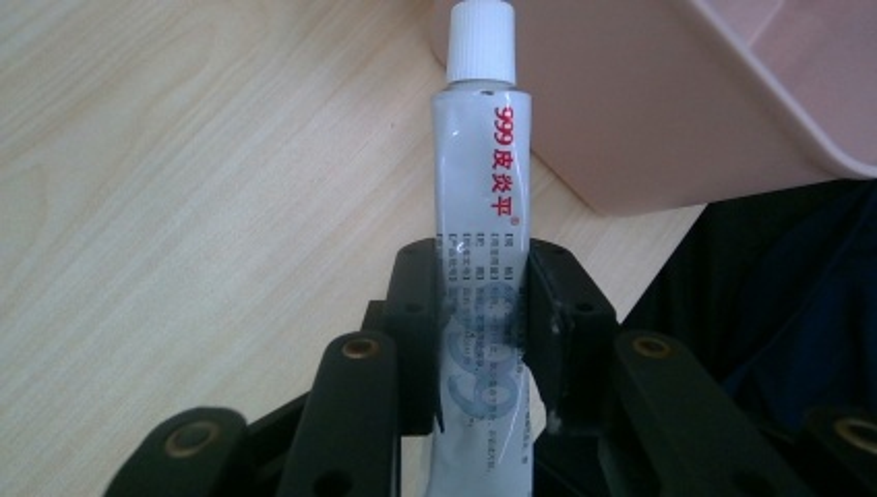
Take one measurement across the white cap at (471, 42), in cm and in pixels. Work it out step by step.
Real size ≈ 1.4 cm
Endpoints: (447, 42), (513, 42)
Size in the image = 513 − 447 = 66 px
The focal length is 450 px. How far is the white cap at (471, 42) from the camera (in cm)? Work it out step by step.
Distance = focal length × real size ÷ size in the image = 450 × 1.4 ÷ 66 = 9.5 cm
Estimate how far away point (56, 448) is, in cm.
18.5
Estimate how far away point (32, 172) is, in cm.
18.7
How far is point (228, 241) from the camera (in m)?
0.204
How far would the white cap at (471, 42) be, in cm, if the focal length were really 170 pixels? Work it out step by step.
Distance = focal length × real size ÷ size in the image = 170 × 1.4 ÷ 66 = 3.6 cm
